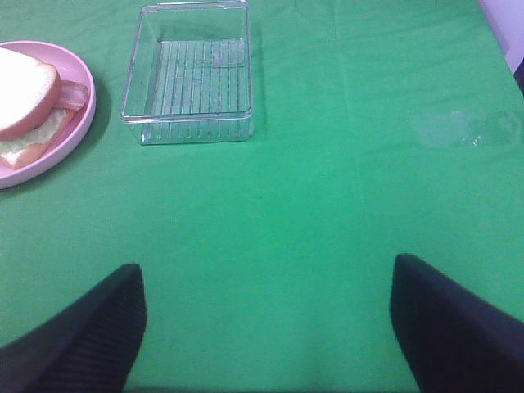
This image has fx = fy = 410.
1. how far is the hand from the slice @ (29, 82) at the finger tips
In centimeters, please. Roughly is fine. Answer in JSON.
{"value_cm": 41}
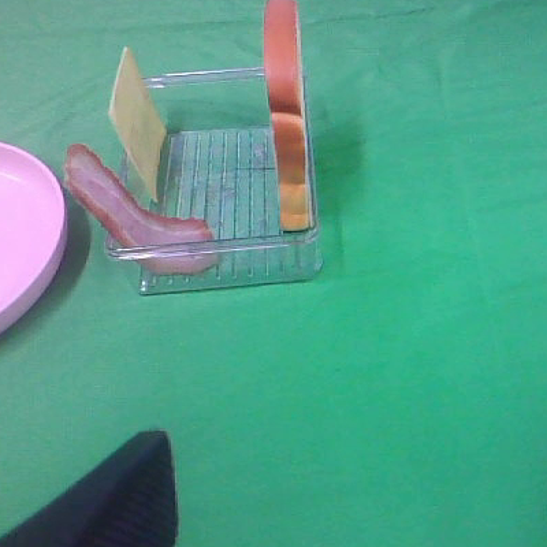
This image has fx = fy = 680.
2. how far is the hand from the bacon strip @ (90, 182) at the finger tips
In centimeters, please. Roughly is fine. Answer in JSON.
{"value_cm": 35}
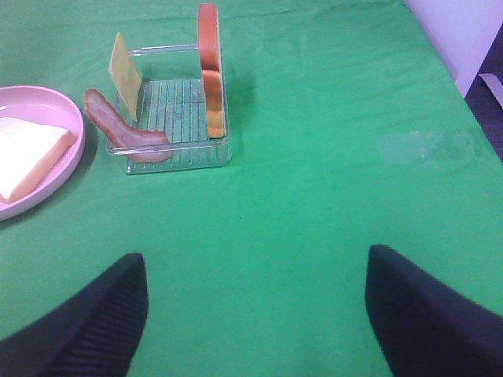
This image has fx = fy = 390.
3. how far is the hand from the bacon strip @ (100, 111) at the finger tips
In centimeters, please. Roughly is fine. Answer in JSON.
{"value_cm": 35}
